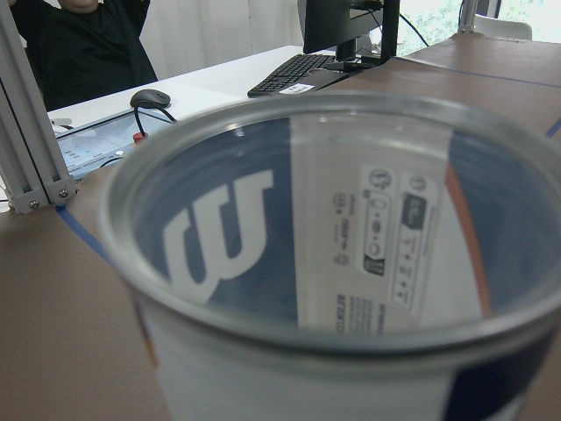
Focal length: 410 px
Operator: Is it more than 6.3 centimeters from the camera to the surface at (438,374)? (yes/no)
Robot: Yes
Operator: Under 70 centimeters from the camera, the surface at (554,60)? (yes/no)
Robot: No
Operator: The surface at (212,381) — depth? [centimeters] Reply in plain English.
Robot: 9.3 centimeters, roughly.
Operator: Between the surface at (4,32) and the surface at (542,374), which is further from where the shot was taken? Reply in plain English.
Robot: I'd go with the surface at (4,32).
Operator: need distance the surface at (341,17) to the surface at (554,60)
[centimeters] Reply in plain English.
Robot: approx 49.0 centimeters
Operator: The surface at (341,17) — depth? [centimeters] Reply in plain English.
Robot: It's 99.3 centimeters away.
